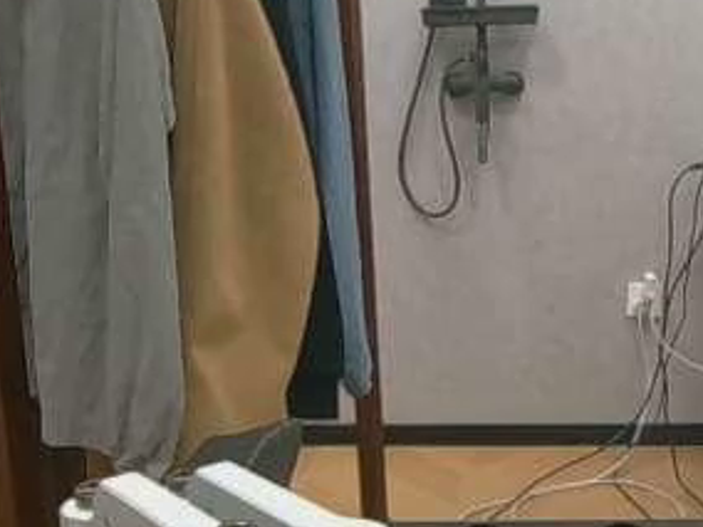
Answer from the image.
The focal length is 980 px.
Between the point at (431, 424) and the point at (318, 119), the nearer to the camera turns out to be the point at (318, 119).
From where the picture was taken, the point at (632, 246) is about 237 cm away.
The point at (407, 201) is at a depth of 246 cm.
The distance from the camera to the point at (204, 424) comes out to 96 cm.
